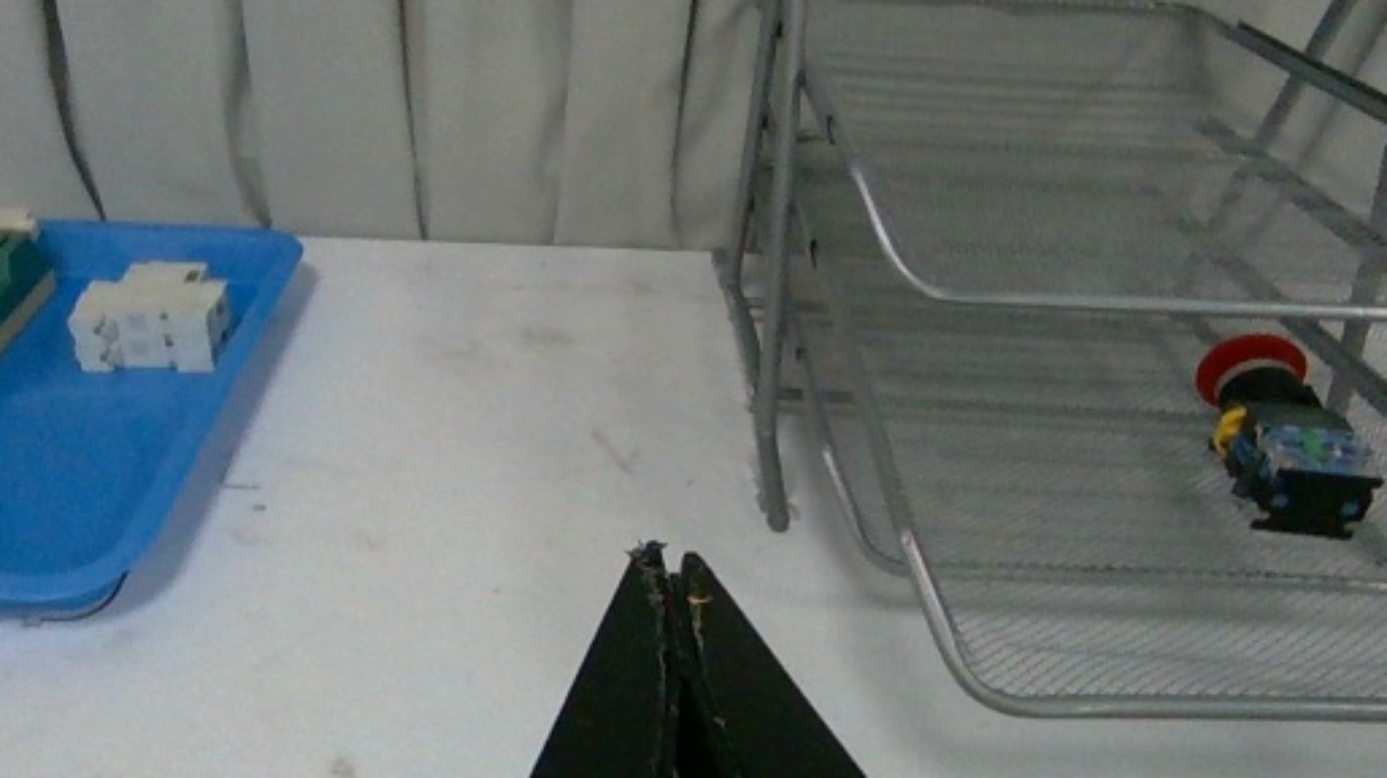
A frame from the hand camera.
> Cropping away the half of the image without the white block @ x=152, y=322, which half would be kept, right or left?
left
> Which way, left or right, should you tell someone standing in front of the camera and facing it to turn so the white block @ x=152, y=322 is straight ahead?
right
